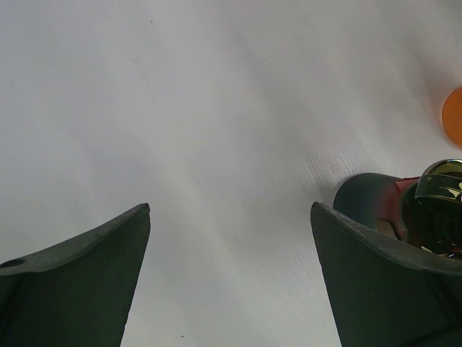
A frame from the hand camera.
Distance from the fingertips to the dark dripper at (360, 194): 8.1 inches.
